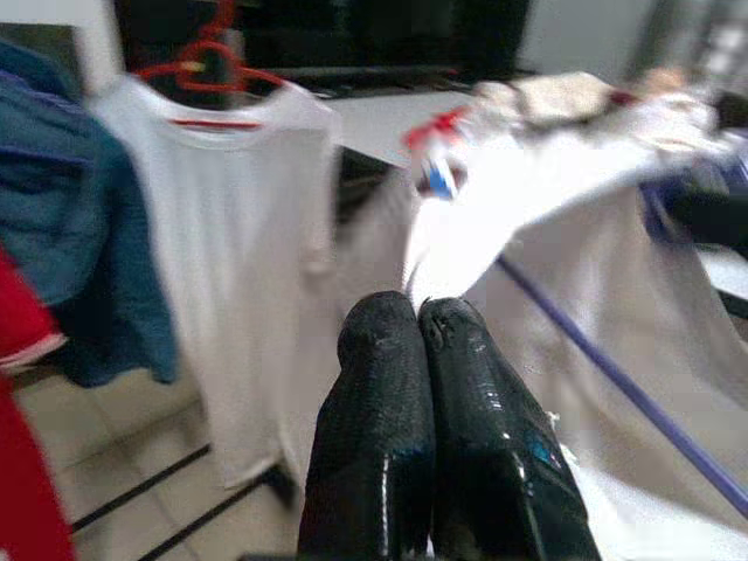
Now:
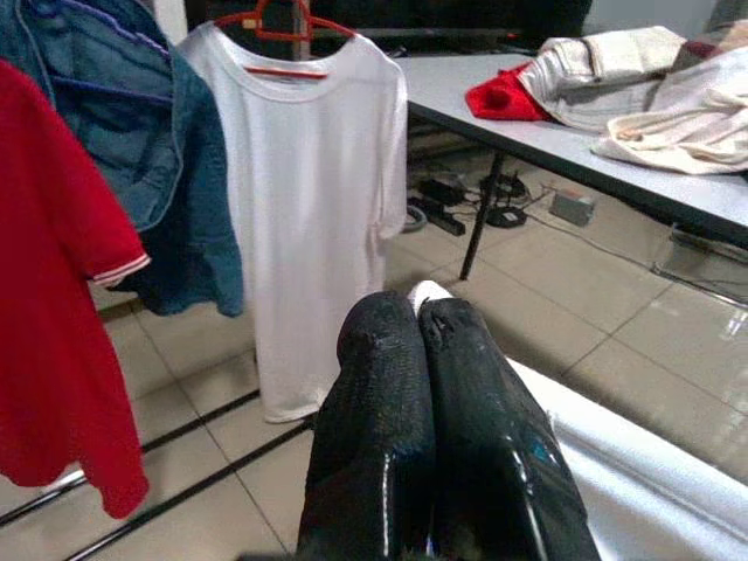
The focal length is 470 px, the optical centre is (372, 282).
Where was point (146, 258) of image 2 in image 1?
[62, 339]
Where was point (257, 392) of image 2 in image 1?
[207, 447]
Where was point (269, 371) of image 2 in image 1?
[216, 426]
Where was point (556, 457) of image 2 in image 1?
on the gripper
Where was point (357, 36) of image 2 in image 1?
[290, 86]
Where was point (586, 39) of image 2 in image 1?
[517, 85]
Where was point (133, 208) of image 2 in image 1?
[47, 276]
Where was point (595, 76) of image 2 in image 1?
[527, 121]
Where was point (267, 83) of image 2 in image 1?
[195, 133]
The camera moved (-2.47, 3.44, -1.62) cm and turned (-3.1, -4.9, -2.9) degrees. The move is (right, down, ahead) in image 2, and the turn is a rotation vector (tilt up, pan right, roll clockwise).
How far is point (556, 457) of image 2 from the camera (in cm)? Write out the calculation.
Same point in image 1: it moves with the camera, so can't triangulate
Estimated depth ≈ 6.2 cm
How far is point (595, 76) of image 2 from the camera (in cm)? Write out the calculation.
Same point in image 1: (527, 121)
Lens distortion: small
Without the rotation = (527, 121) rotated by (3.1, 4.9, 2.9) degrees = (586, 96)
Disparity in y = 96 − 76 = 20 px
Pixels from centre = 96 − 282 = -186 px
Depth = (focal length × move down − pixels from centre × move ahead) ÷ disparity = (470 × 3.44 − (-186) × (-1.62)) ÷ 20 = (1616.8 − 301.32) ÷ 20 = 1315.48 ÷ 20 = 65.8 cm
